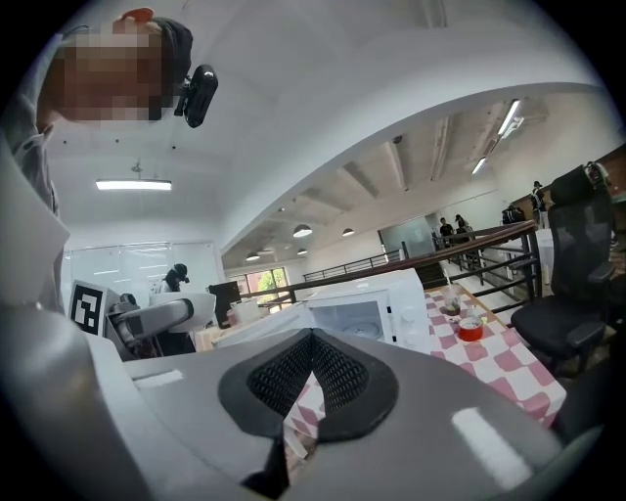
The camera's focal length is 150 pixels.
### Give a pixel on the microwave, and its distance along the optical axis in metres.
[372, 311], 0.64 m

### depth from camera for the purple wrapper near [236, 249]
The camera can't see the purple wrapper from here.

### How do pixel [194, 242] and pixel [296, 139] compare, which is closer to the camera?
Pixel [296, 139].

